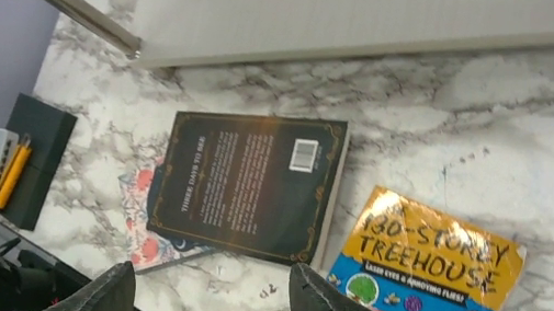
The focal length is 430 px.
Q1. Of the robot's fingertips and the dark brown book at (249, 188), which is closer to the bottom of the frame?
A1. the robot's fingertips

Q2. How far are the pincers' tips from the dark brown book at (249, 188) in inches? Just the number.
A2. 11.7

